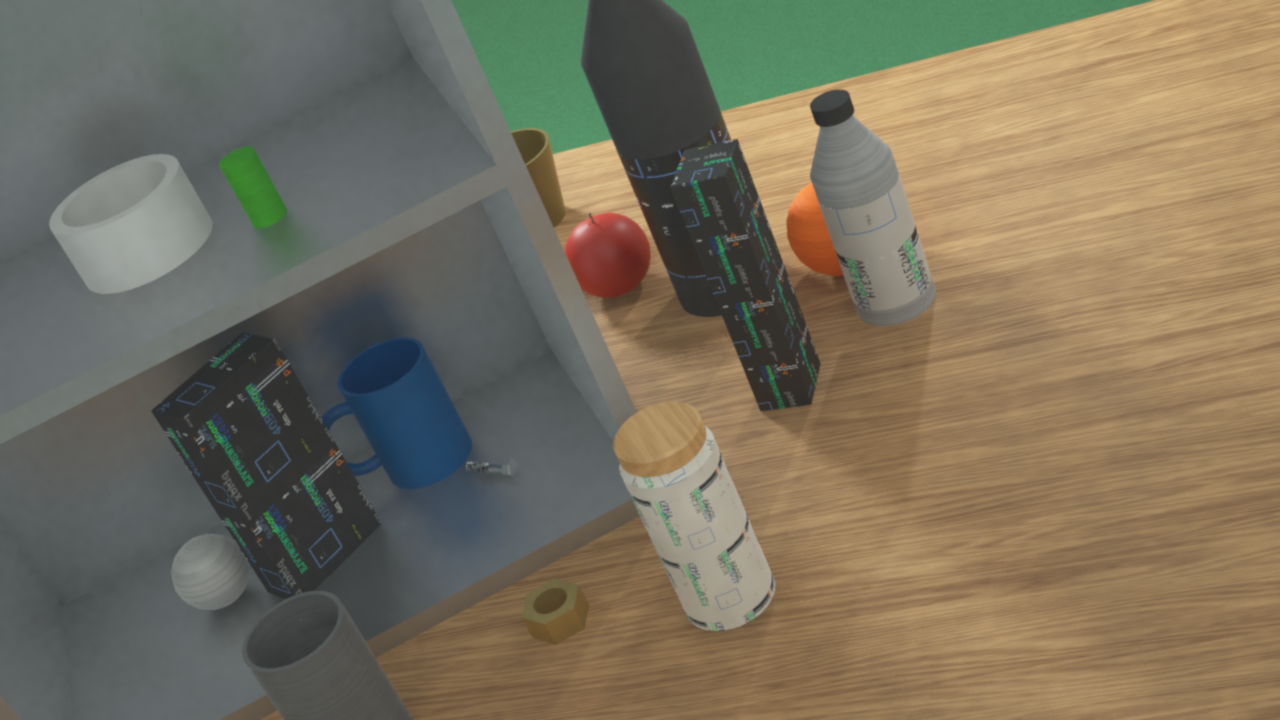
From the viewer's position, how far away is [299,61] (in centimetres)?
127.5

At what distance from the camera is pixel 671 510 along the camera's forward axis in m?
1.068

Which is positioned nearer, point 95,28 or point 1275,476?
point 1275,476

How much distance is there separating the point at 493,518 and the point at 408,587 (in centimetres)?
8.1

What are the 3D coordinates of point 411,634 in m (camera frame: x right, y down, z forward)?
(-0.162, 0.194, 1.238)

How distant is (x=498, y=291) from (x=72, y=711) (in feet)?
1.487

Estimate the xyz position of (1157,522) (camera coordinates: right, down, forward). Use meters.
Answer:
(0.318, 0.100, 1.074)

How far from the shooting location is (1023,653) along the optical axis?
1.028 m

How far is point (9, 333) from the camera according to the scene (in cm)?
116.0

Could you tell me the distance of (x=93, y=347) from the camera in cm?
109.8

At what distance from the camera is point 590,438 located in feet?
4.362

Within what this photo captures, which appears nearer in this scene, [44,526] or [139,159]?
[139,159]

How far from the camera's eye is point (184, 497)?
4.582 feet

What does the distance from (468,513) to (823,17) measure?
274.9cm

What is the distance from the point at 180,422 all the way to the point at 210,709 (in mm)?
205

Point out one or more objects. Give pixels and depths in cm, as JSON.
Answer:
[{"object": "cylinder", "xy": [253, 187], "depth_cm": 113.6}, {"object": "mug", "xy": [402, 414], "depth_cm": 131.8}]

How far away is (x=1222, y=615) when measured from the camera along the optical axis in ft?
3.274

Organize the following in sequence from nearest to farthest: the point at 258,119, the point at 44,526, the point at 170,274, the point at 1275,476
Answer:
the point at 1275,476 → the point at 170,274 → the point at 258,119 → the point at 44,526
